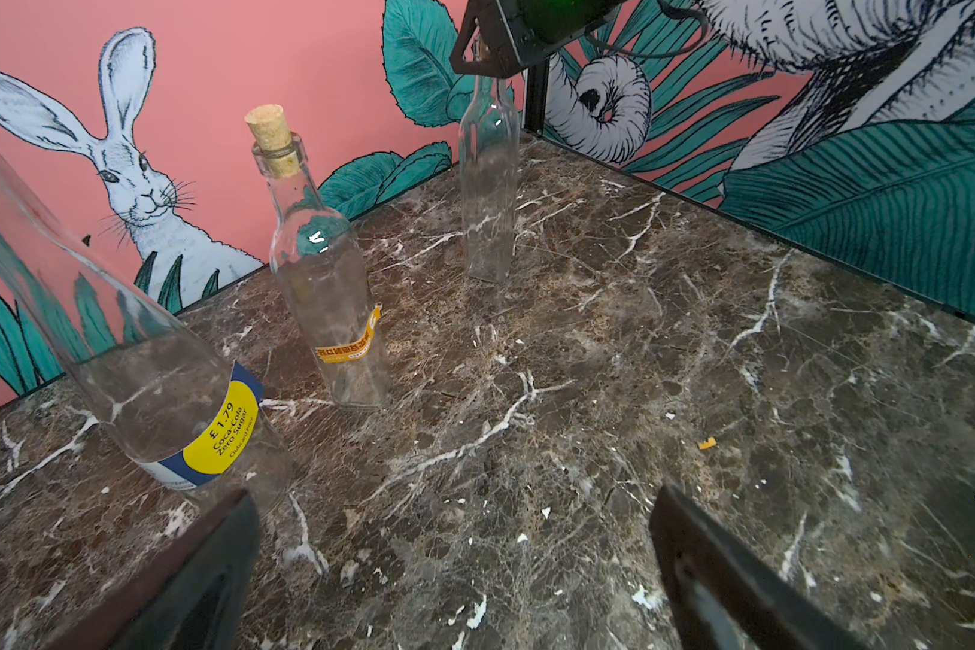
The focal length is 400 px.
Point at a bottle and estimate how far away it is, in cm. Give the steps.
Pixel: (315, 254)
Edges: (274, 275), (357, 242)
Size in pixels = sqrt((357 - 274)**2 + (275 - 242)**2) = 89 px
Actual size ~ 6.1 cm
Distance = focal length * actual size / size in pixels = 400 * 6.1 / 89 = 27.4 cm
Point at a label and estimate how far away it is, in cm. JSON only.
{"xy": [215, 449], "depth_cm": 26.6}
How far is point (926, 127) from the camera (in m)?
0.439
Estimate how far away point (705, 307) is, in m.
0.462
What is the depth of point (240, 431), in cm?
28.1
